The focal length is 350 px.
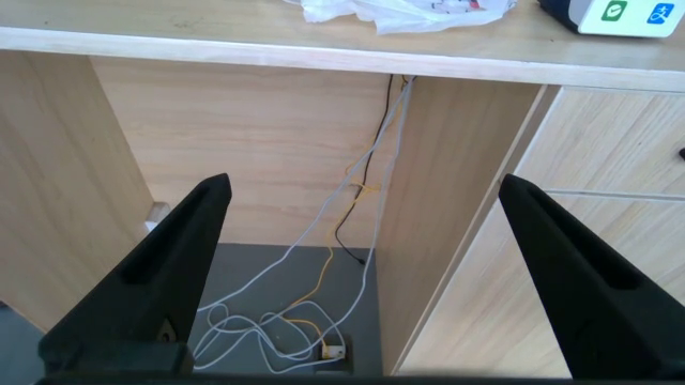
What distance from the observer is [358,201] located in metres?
1.124

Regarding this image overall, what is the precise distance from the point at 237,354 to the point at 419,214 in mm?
718

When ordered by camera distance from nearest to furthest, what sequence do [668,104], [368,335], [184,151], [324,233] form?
[668,104], [184,151], [368,335], [324,233]

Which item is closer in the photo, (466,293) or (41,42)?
(41,42)

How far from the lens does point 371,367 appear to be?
106.2 cm

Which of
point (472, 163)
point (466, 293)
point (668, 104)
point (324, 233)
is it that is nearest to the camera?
point (668, 104)

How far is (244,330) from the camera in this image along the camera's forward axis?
110.3 centimetres

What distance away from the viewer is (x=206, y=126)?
3.090ft

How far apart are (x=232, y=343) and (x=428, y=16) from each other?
106.5cm

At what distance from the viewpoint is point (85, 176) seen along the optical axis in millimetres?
824

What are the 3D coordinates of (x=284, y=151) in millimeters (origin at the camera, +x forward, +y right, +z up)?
(995, -164, 135)

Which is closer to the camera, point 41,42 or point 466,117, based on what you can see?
point 41,42

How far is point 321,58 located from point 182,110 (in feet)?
2.463

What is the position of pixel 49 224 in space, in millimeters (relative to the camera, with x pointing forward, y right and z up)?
(730, -603, -49)

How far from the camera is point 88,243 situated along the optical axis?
2.775 ft

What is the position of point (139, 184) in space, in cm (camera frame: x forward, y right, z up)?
(105.4, -60.3, 4.7)

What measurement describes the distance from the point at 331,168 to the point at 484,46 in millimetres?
750

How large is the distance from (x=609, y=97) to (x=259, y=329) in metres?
1.052

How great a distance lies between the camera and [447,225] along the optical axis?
566 millimetres

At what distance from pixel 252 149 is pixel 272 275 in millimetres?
461

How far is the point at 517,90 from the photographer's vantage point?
1.228 feet

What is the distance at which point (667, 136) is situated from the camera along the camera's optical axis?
345mm
